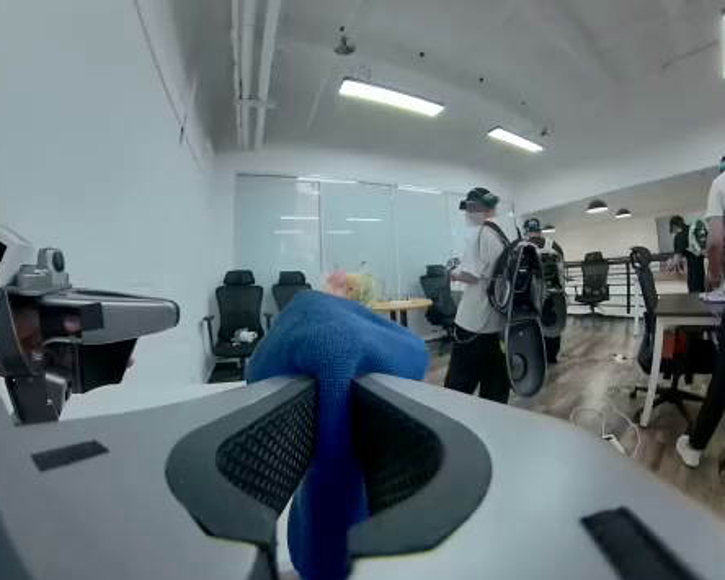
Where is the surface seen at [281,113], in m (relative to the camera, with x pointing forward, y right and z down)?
(2.675, -1.066, -2.341)

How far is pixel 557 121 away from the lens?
330.0 cm

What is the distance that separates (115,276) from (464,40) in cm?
385.2

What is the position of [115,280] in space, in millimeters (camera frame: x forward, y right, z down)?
(716, -974, 1)

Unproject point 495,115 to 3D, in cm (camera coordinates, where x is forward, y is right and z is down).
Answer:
(312.2, 220.8, -269.1)

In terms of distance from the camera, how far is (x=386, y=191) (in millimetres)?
3399

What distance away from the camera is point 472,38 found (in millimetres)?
1904

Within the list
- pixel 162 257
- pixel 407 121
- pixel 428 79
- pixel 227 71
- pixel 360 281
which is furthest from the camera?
pixel 407 121

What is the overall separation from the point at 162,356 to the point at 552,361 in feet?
11.397

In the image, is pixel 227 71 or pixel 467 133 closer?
pixel 227 71

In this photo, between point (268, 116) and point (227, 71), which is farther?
point (268, 116)

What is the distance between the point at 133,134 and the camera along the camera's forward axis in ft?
2.279

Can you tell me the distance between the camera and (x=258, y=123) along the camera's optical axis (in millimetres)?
2096

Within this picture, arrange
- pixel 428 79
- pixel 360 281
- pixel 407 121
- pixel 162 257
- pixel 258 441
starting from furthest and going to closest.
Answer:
pixel 407 121, pixel 428 79, pixel 162 257, pixel 360 281, pixel 258 441

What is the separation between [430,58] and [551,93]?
2129mm

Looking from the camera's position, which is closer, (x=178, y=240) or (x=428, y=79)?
(x=178, y=240)

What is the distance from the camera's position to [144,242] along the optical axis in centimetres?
96.1

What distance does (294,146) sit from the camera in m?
2.816

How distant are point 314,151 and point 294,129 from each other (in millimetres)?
402

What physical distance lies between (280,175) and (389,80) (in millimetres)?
1859

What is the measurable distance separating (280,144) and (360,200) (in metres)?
1.319

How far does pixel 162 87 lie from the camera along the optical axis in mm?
830

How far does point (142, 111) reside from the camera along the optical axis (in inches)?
28.40
